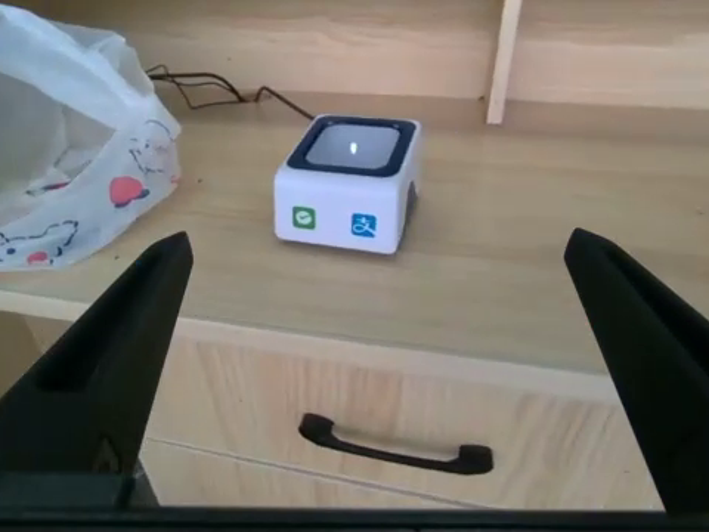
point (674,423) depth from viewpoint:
3 inches.
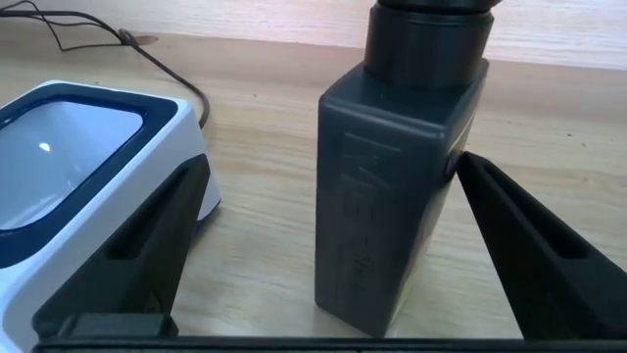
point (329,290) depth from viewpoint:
5 inches.
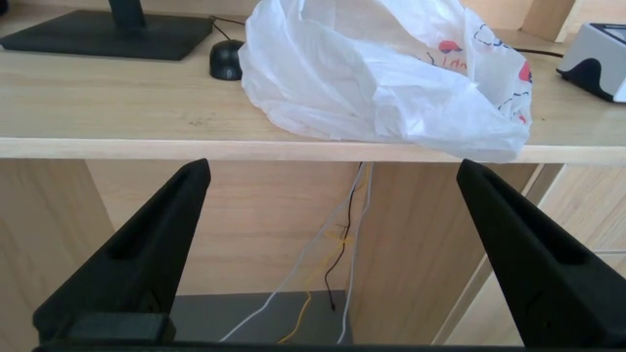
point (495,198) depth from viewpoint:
4 inches.
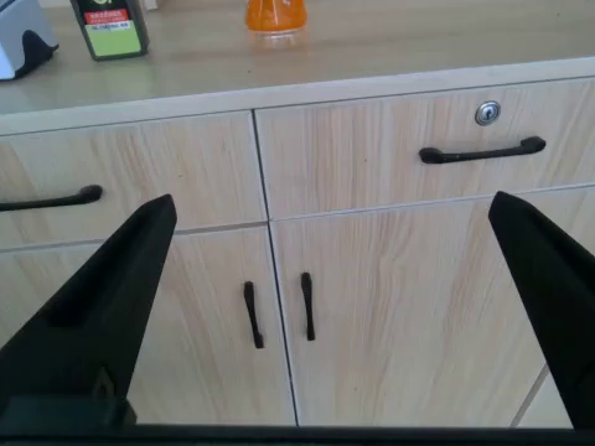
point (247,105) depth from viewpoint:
14 inches.
